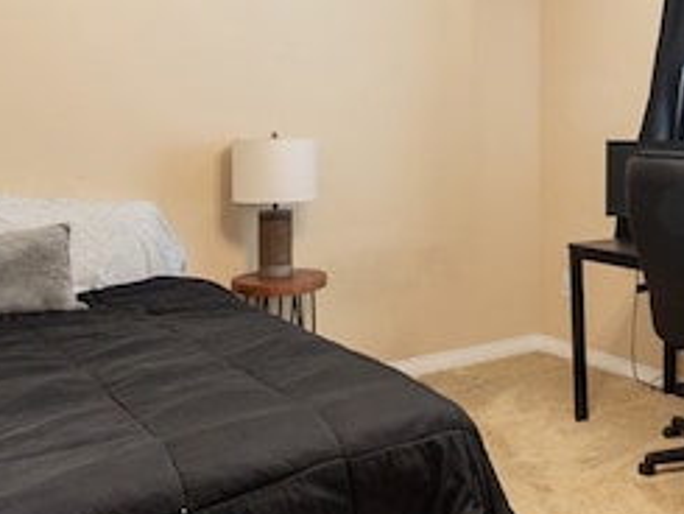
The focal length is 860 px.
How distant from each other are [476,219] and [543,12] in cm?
115

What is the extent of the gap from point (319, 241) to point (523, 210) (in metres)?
1.13

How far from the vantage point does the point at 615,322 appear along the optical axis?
160 inches

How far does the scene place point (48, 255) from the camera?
3.04 meters

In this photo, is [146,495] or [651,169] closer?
[146,495]

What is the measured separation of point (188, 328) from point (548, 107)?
95.5 inches

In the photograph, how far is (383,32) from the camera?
13.2 ft

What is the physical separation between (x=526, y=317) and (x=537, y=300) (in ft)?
0.35

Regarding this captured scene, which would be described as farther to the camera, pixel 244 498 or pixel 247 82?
pixel 247 82

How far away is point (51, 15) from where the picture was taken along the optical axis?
345 cm

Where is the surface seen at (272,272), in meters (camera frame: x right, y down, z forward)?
(-0.25, 0.05, 3.69)

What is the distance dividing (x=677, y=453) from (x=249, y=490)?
1.75 metres

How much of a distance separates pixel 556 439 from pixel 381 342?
3.70 ft

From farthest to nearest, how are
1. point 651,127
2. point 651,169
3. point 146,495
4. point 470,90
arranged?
point 470,90 → point 651,127 → point 651,169 → point 146,495

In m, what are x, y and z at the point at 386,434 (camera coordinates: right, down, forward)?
(0.11, 0.36, 1.89)

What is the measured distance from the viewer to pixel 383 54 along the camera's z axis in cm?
405

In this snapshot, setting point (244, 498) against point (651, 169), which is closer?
point (244, 498)

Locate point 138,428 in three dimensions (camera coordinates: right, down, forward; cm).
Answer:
(-37, 32, 193)

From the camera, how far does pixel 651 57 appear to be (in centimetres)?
366

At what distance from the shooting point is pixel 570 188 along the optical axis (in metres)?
4.28

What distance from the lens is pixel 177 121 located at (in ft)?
12.2

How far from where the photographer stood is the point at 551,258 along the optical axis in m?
4.47

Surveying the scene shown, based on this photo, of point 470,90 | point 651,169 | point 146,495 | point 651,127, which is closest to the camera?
point 146,495
